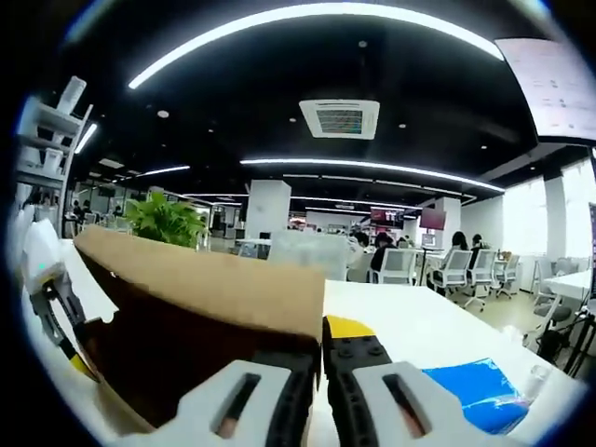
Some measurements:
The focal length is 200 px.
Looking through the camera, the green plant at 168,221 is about 556 mm away.
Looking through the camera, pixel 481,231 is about 3573 mm away.
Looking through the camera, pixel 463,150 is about 2461 mm away.
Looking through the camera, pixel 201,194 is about 4448 mm away.
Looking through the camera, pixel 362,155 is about 3418 mm away.
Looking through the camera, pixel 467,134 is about 2026 mm away.
